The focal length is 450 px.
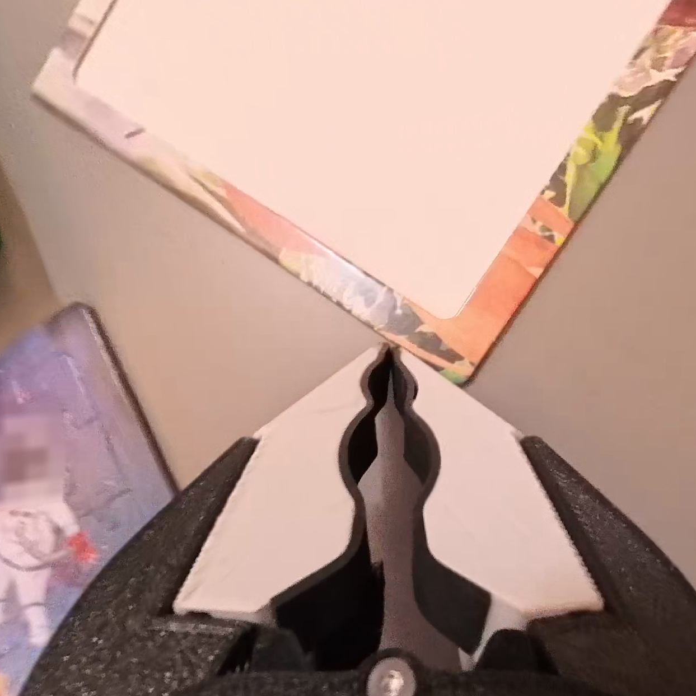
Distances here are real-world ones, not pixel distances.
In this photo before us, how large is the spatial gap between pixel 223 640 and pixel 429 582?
3.2 cm

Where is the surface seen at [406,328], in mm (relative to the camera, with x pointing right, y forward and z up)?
(21, 156, 6)

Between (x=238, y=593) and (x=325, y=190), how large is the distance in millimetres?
141

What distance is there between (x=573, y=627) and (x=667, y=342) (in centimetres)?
10.9

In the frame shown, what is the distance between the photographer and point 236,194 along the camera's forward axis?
18.3cm

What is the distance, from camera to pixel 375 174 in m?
0.167

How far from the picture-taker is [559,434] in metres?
0.136

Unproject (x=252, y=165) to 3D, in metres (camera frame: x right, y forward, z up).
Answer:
(-0.034, 0.182, 0.066)

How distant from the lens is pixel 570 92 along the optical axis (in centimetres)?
15.0

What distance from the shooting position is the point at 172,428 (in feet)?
0.587

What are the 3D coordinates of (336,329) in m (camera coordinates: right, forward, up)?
(-0.003, 0.164, 0.005)

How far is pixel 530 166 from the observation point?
0.150m

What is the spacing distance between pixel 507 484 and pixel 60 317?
0.188m

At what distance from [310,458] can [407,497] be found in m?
0.071

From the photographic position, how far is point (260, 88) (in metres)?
0.185

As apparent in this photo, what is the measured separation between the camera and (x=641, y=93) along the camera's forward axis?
0.468 feet

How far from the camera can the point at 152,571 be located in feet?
0.226
